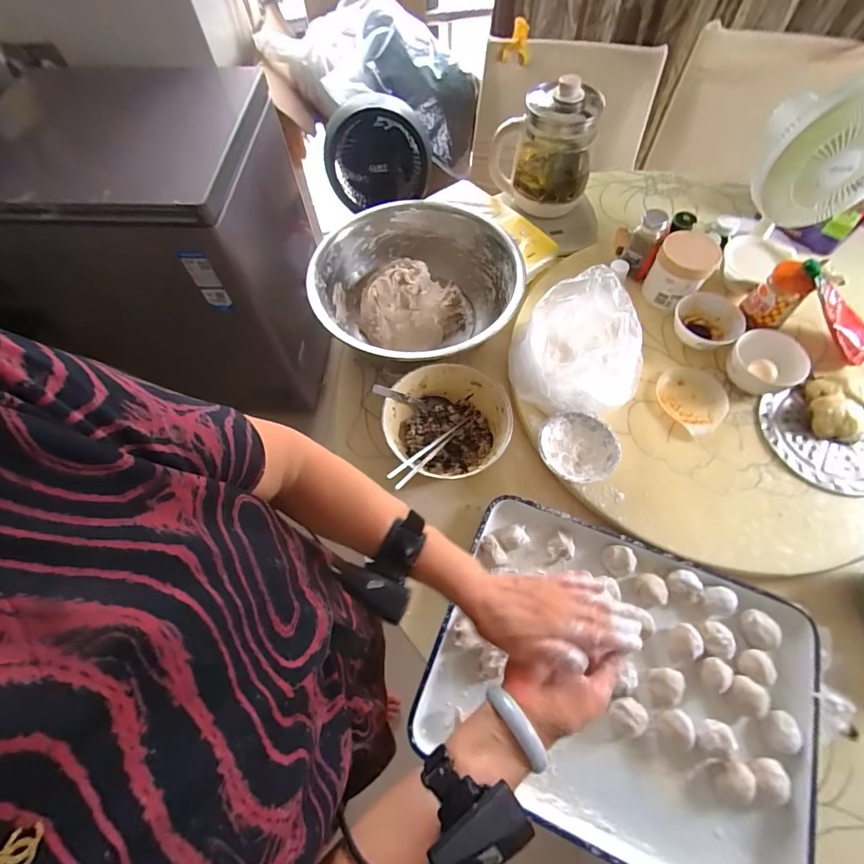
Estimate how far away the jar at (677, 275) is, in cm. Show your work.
Opposite edges: (710, 234), (646, 301)
True size ≈ 17.2 cm
Size in the image = √((710 − 646)² + (301 − 234)²) = 93 px
Focal length ≈ 430 px
Depth = focal length × true size / size in the image = 430 × 17.2 / 93 = 79.5 cm
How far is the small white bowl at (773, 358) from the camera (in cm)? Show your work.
Opposite edges: (726, 362), (811, 362)
True size ≈ 14.1 cm
Size in the image = 811 − 726 = 85 px
Depth = focal length × true size / size in the image = 430 × 14.1 / 85 = 71.3 cm
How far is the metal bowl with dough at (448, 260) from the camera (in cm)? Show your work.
Opposite edges: (305, 280), (526, 280)
True size ≈ 42.1 cm
Size in the image = 526 − 305 = 221 px
Depth = focal length × true size / size in the image = 430 × 42.1 / 221 = 81.9 cm
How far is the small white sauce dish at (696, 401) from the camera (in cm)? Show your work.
Opposite edges: (663, 372), (721, 422)
True size ≈ 12.9 cm
Size in the image = √((721 − 663)² + (422 − 372)²) = 77 px
Depth = focal length × true size / size in the image = 430 × 12.9 / 77 = 72.0 cm
